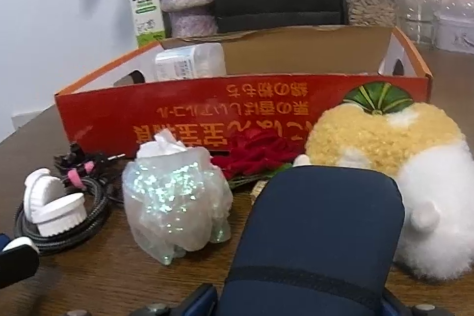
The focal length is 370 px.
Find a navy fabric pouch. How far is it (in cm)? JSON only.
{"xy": [297, 313], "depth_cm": 11.2}
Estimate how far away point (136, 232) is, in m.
0.193
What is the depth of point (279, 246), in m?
0.129
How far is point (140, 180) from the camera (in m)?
0.192
